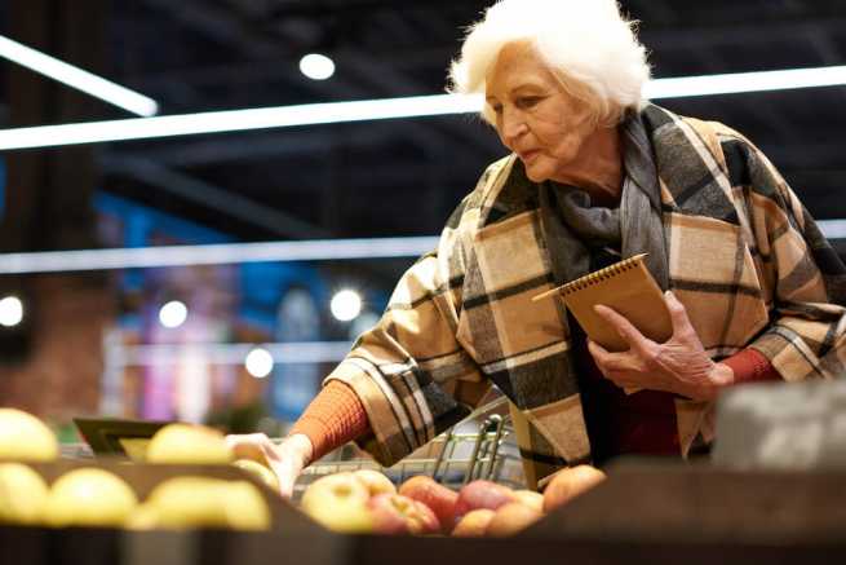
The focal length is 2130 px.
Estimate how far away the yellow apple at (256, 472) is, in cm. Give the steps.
Edge pixels: (234, 461), (279, 490)
True size ≈ 5.5 cm
Apparent size = √((279 - 234)² + (490 - 461)²) = 54 px
Depth = focal length × true size / apparent size = 2130 × 5.5 / 54 = 216.9 cm
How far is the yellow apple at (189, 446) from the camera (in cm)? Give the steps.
Edge pixels: (146, 446), (231, 447)
True size ≈ 7.8 cm
Apparent size = √((231 - 146)² + (447 - 446)²) = 85 px
Depth = focal length × true size / apparent size = 2130 × 7.8 / 85 = 195.5 cm
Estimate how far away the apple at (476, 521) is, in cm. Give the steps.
Edge pixels: (451, 535), (495, 512)
True size ≈ 4.5 cm
Apparent size = √((495 - 451)² + (535 - 512)²) = 50 px
Depth = focal length × true size / apparent size = 2130 × 4.5 / 50 = 191.7 cm
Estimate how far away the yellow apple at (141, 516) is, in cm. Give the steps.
Edge pixels: (124, 526), (157, 526)
True size ≈ 2.7 cm
Apparent size = 157 - 124 = 33 px
Depth = focal length × true size / apparent size = 2130 × 2.7 / 33 = 174.3 cm
